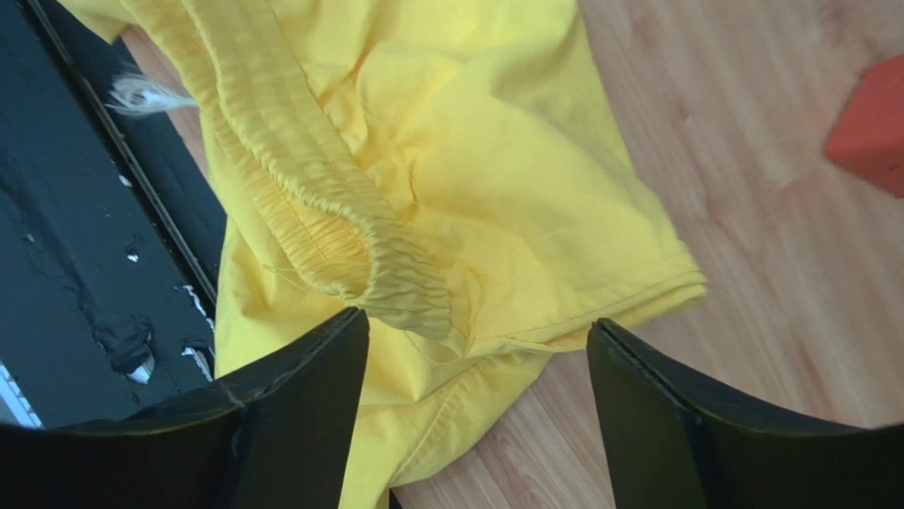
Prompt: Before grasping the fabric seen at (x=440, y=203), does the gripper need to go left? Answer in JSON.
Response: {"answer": true}

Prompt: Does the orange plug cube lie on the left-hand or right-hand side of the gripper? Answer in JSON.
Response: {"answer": "right"}

